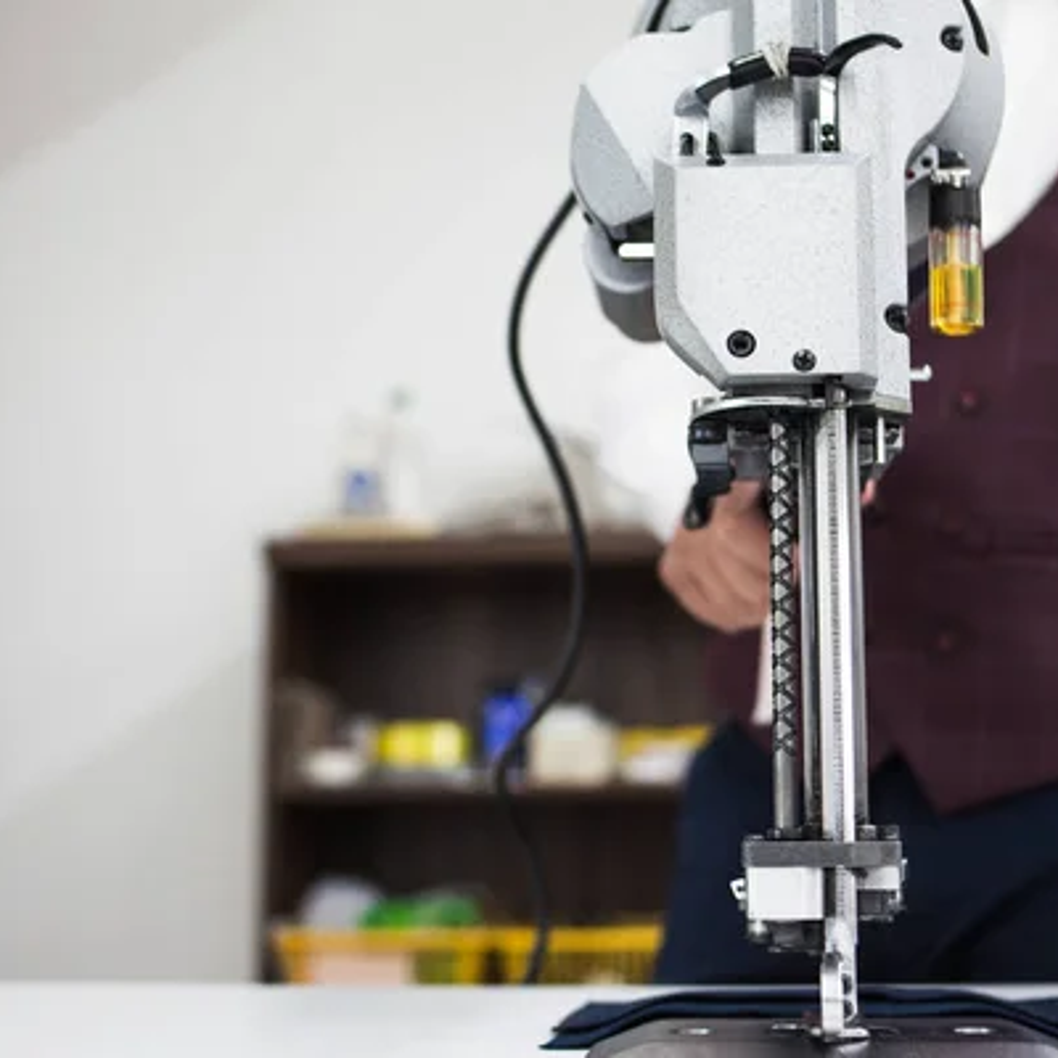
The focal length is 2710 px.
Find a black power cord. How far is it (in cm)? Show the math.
Position in the image: (575, 599)
Opposite edges: (538, 979), (569, 197)
Size in the image = sqrt((569 - 538)^2 + (979 - 197)^2) = 783 px
True size: about 47.8 cm
Distance = focal length * true size / size in the image = 2710 * 47.8 / 783 = 165.4 cm
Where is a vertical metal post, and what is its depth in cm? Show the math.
Position in the image: (839, 694)
Opposite edges: (834, 387), (839, 1032)
Size in the image = sqrt((839 - 834)^2 + (1032 - 387)^2) = 645 px
True size: about 31.9 cm
Distance = focal length * true size / size in the image = 2710 * 31.9 / 645 = 134.0 cm
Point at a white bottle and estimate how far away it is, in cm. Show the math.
Position in the image: (403, 461)
Opposite edges: (398, 390), (408, 525)
Size in the image = sqrt((408 - 398)^2 + (525 - 390)^2) = 135 px
True size: about 17.5 cm
Distance = focal length * true size / size in the image = 2710 * 17.5 / 135 = 351.3 cm
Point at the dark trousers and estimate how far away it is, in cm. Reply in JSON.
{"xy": [953, 868], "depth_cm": 166.4}
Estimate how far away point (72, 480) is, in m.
3.674
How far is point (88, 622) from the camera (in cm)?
365.8
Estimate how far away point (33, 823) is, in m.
3.645
